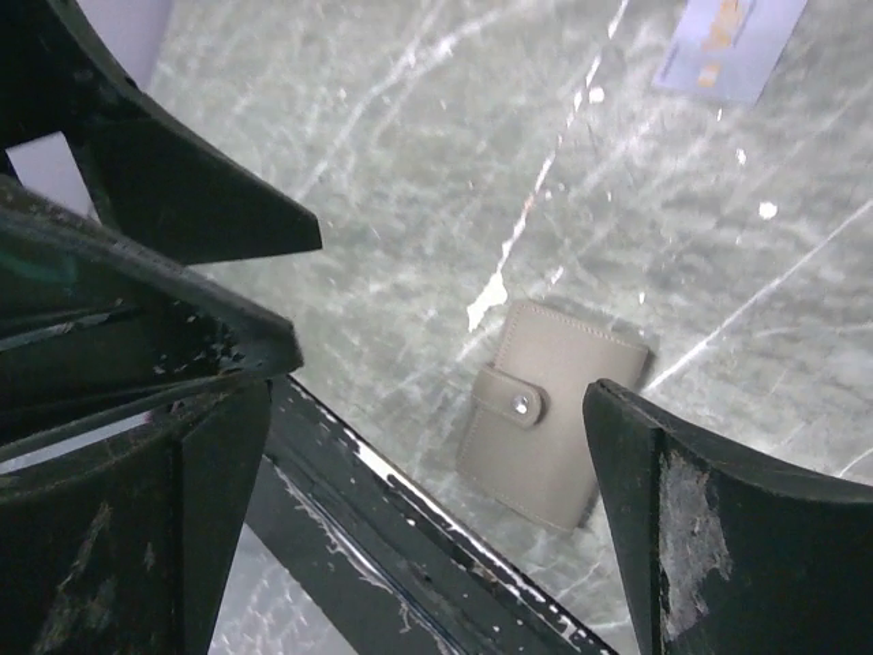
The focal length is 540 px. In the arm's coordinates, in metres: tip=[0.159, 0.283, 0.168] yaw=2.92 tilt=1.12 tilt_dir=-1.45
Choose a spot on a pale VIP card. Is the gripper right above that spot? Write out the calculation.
Pale VIP card: at (729, 41)
Going straight down, the gripper lands at: (612, 391)
Error right in the picture ≈ 0.065 m
Error up in the picture ≈ 0.172 m
Picture right, in the arm's axes = (cos(yaw), sin(yaw)) = (cos(2.92), sin(2.92)) = (-0.976, 0.220)
Picture up, in the arm's axes = (-sin(yaw), cos(yaw)) = (-0.220, -0.976)
Move = error right × picture right + error up × picture up = 0.065 × (-0.976, 0.220) + 0.172 × (-0.220, -0.976) = (-0.101, -0.154) m
Target = tip + move = (0.159, 0.283) + (-0.101, -0.154) = (0.058, 0.129) m
Distance to move = √((-0.101)² + (-0.154)²) = 0.184 m
Lined up (within 0.02 m)? 0.184 ≥ 0.02, so no
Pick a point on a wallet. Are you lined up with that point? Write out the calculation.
Wallet: at (525, 456)
Going straight down, the gripper lands at: (612, 391)
Error right in the picture ≈ -0.041 m
Error up in the picture ≈ -0.034 m
Picture right, in the arm's axes = (cos(yaw), sin(yaw)) = (cos(2.92), sin(2.92)) = (-0.976, 0.220)
Picture up, in the arm's axes = (-sin(yaw), cos(yaw)) = (-0.220, -0.976)
Move = error right × picture right + error up × picture up = -0.041 × (-0.976, 0.220) + (-0.034) × (-0.220, -0.976) = (0.047, 0.024) m
Target = tip + move = (0.159, 0.283) + (0.047, 0.024) = (0.206, 0.307) m
Distance to move = √(0.047² + 0.024²) = 0.053 m
Lined up (within 0.02 m)? 0.053 ≥ 0.02, so no
